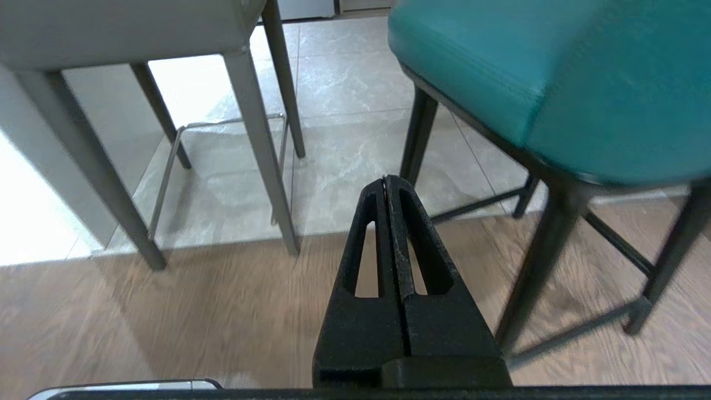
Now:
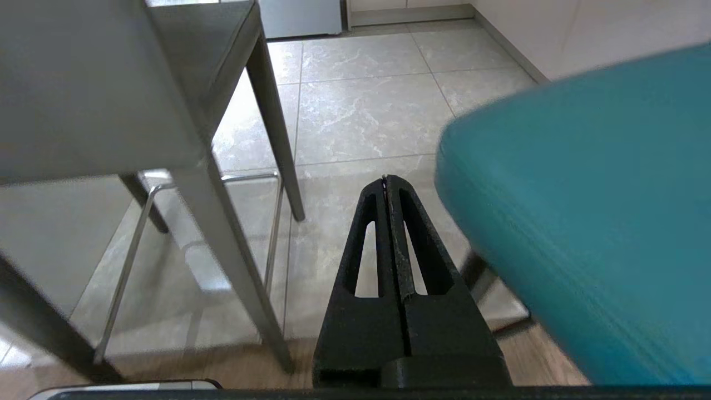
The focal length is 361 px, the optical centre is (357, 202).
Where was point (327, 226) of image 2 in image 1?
[324, 160]
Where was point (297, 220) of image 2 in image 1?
[299, 157]
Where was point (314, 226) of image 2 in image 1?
[313, 160]
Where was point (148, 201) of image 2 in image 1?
[177, 138]
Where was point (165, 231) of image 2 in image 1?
[188, 167]
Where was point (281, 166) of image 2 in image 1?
[288, 108]
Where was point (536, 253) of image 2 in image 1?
[427, 44]
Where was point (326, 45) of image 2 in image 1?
[320, 26]
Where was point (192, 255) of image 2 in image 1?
[213, 183]
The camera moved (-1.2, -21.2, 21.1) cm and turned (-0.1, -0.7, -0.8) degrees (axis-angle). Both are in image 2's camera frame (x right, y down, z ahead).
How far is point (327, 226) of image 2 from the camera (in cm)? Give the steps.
Match in image 1: (324, 160)
Lens distortion: small
Corrected for the turn = (324, 160) rotated by (0.1, 0.7, 0.8) degrees = (329, 159)
Parallax in y = 159 − 226 = -67 px
Pixels from centre = 159 − 202 = -43 px
Depth = (focal length × move down − pixels from centre × move ahead) ÷ parallax = (361 × (-21.2) − (-43) × 21.1) ÷ (-67) = (-7653.2 − (-907.3)) ÷ (-67) = -6745.9 ÷ (-67) = 100.7 cm
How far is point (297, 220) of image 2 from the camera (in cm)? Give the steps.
Match in image 1: (299, 157)
Lens distortion: small
Corrected for the turn = (299, 157) rotated by (0.1, 0.7, 0.8) degrees = (304, 156)
Parallax in y = 156 − 220 = -64 px
Pixels from centre = 156 − 202 = -46 px
Depth = (focal length × move down − pixels from centre × move ahead) ÷ parallax = (361 × (-21.2) − (-46) × 21.1) ÷ (-64) = (-7653.2 − (-970.6)) ÷ (-64) = -6682.6 ÷ (-64) = 104.4 cm
